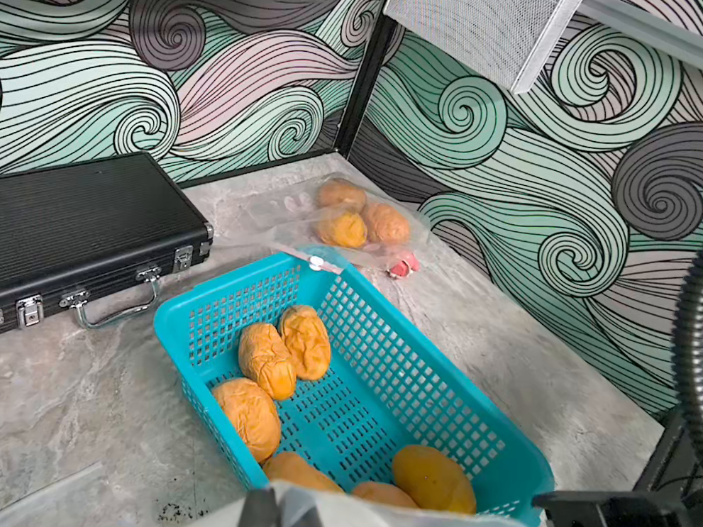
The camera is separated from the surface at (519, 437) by 51.8 centimeters.
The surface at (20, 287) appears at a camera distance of 46.7 centimeters.
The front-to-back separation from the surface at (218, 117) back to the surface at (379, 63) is 16.5 centimeters.
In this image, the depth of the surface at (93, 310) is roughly 54.6 centimeters.
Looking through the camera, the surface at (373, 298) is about 59.2 centimeters away.
